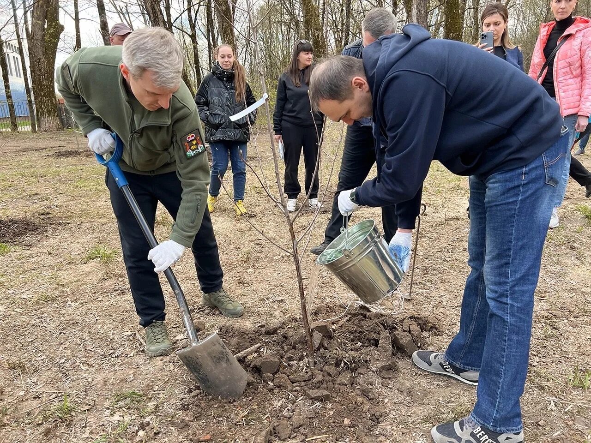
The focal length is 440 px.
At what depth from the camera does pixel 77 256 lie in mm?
3994

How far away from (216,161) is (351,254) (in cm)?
339

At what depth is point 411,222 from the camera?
217cm

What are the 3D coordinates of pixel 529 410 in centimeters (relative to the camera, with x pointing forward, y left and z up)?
(201, -108, -87)

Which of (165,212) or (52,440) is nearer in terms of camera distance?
(52,440)

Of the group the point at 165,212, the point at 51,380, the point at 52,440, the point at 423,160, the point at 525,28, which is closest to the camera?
the point at 423,160

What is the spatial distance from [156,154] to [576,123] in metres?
3.48

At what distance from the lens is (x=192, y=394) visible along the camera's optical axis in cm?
214

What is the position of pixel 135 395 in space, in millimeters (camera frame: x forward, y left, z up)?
(2170, 791, -865)

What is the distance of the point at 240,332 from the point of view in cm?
260

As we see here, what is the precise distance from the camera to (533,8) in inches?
721

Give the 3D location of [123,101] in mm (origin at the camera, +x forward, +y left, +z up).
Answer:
(2072, 813, 570)

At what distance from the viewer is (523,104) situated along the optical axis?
1.49m

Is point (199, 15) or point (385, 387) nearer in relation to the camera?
point (385, 387)

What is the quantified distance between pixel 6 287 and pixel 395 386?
3.03 metres

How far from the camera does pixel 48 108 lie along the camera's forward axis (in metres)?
14.5

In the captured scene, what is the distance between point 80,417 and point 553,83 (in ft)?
14.3

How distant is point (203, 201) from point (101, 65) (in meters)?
0.81

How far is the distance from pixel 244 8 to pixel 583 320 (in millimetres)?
2664

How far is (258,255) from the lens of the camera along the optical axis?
12.9ft

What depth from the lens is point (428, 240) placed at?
411 centimetres

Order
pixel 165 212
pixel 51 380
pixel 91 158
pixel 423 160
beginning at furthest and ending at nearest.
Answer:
pixel 91 158, pixel 165 212, pixel 51 380, pixel 423 160
